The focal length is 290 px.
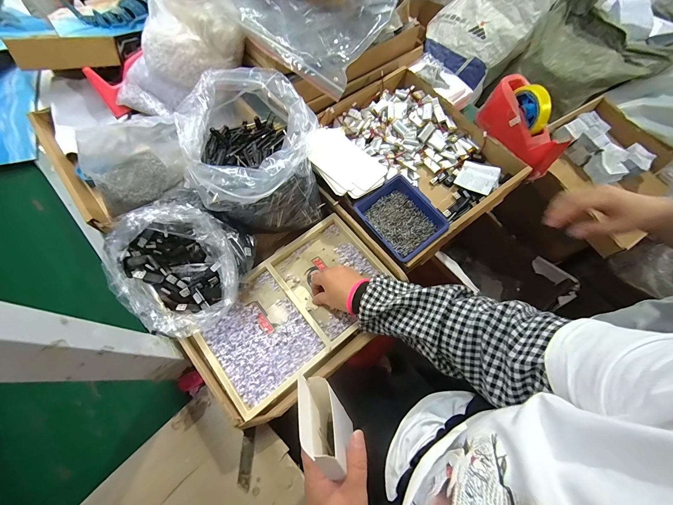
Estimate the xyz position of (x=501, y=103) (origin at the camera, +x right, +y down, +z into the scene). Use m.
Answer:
(0.349, -0.315, 0.614)

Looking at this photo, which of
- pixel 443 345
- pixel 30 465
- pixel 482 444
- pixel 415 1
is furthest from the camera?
pixel 415 1

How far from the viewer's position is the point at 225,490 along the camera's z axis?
422mm

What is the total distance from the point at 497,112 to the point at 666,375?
24.07 inches

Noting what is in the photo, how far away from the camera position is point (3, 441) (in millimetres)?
449

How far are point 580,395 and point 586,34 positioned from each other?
151.3 cm

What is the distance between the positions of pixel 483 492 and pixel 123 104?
0.86m

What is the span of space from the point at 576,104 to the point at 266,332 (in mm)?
1503

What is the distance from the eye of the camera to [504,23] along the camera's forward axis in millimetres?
1129

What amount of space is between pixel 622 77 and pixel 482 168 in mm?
1018

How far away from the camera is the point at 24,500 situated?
0.42 metres

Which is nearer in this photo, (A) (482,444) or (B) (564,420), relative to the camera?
(B) (564,420)

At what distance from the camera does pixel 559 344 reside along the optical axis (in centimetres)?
25.1

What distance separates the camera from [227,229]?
490mm

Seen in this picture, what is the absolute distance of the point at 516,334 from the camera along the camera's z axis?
0.29 meters

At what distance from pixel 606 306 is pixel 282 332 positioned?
3.614 feet

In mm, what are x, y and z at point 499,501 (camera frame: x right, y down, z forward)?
(105, 161, 187)

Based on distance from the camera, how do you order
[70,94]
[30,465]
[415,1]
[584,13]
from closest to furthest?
[30,465], [70,94], [584,13], [415,1]

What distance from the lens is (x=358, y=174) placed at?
1.755 feet

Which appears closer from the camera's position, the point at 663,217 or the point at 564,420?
the point at 564,420

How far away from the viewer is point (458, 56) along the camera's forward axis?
1.17 m

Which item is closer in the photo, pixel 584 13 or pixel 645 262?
pixel 645 262

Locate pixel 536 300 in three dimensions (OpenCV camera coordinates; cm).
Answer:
(67.0, 16.0, 97.2)
